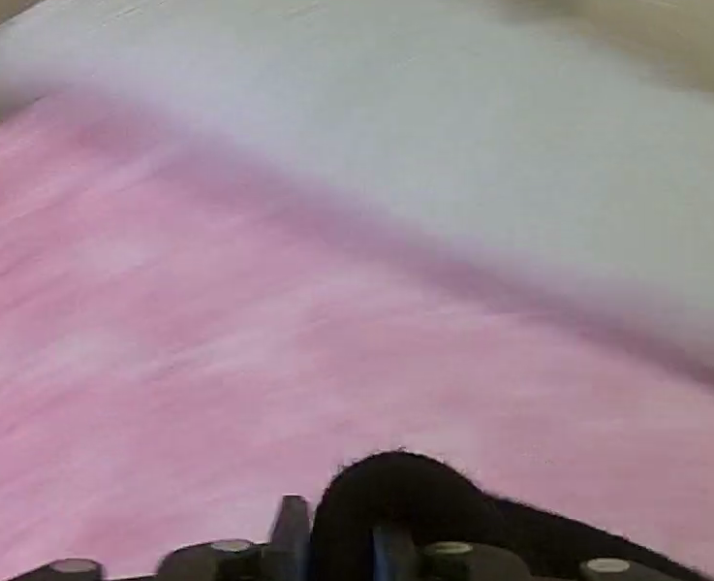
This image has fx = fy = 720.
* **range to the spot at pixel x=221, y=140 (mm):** 715
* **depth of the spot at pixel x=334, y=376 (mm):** 551
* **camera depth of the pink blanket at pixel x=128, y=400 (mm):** 495
